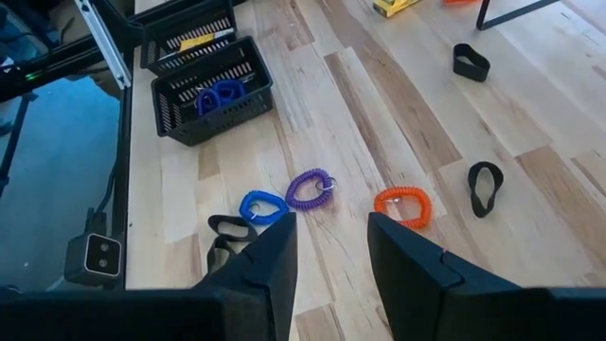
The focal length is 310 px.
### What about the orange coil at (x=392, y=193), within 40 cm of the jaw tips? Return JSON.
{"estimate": true}

